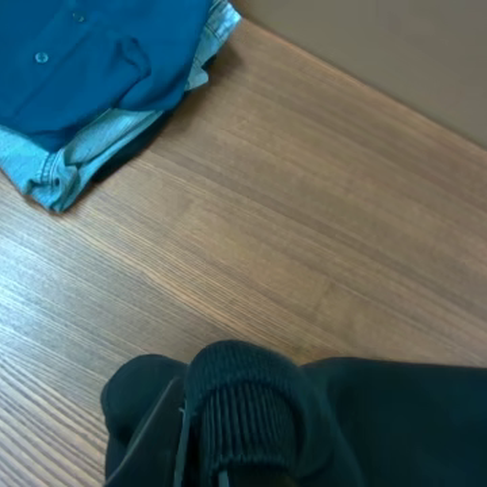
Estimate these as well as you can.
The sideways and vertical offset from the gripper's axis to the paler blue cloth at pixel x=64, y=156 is 13 cm to the left and 3 cm down.
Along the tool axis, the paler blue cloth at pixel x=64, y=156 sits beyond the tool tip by 33 cm.
